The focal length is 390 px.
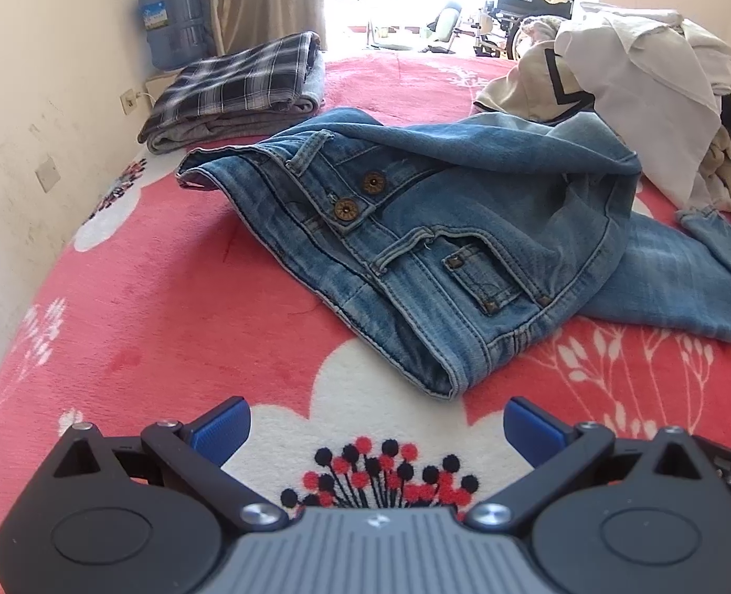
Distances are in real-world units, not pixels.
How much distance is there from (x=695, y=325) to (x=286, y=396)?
32.6cm

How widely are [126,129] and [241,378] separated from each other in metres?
1.457

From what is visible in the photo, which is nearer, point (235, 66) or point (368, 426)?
point (368, 426)

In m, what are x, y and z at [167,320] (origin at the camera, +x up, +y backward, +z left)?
(-0.018, -0.278, 0.154)

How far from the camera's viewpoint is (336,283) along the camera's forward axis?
0.289 metres

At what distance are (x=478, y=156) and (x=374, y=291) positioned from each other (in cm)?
13.6

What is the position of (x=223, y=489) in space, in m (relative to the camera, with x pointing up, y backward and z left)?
(-0.038, -0.067, 0.028)

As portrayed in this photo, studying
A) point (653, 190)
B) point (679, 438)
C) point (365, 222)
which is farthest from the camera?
point (653, 190)

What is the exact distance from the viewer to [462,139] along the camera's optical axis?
0.291 metres

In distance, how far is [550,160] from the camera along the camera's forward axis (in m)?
0.274

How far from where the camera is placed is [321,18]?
1.228m

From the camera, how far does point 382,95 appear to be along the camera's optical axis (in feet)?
1.794

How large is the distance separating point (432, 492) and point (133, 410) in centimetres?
20.3

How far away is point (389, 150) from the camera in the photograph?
318 mm

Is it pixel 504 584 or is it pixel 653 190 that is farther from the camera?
pixel 653 190

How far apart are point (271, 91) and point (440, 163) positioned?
24.9 centimetres

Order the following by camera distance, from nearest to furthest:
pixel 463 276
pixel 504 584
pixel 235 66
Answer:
pixel 504 584, pixel 463 276, pixel 235 66

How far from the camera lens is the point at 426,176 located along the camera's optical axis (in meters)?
0.316

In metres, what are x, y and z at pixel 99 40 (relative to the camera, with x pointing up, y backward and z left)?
(0.915, -0.921, 0.949)

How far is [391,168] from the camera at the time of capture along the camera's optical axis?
1.046 ft

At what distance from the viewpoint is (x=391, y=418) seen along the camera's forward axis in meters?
0.225

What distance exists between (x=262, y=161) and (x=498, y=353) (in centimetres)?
22.6

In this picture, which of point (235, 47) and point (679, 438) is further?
point (235, 47)
